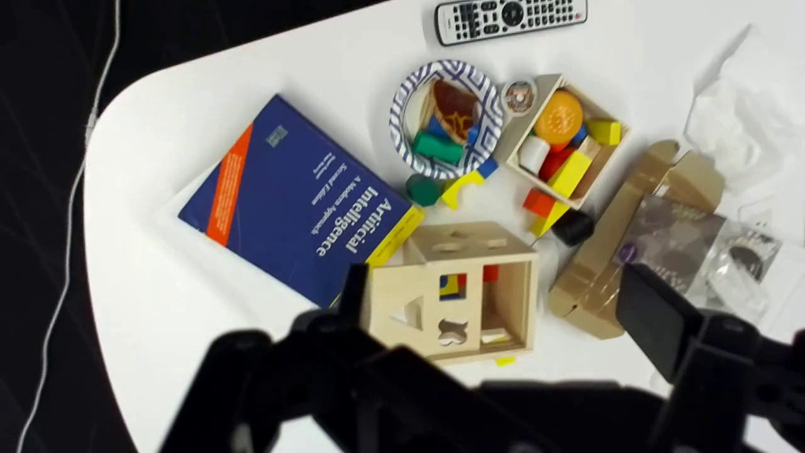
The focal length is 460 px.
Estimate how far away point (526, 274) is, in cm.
59.1
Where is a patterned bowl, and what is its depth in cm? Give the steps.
Location: (454, 71)
Opposite edges: (403, 159), (489, 78)
Size in pixels = √((489 - 403)² + (159 - 78)²) = 118 px
Physical size ≈ 14.9 cm
Distance from the camera = focal length · physical size / size in pixels = 460 · 14.9 / 118 = 58.1 cm
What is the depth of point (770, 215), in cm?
75.5
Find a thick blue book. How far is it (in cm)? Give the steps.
Location: (292, 205)
Opposite edges: (259, 267), (350, 154)
Size in pixels = √((350 - 259)² + (267 - 154)²) = 145 px
Physical size ≈ 18.0 cm
Distance from the camera = focal length · physical size / size in pixels = 460 · 18.0 / 145 = 57.1 cm
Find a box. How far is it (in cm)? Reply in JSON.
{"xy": [688, 183], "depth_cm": 65.6}
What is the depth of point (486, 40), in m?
0.601
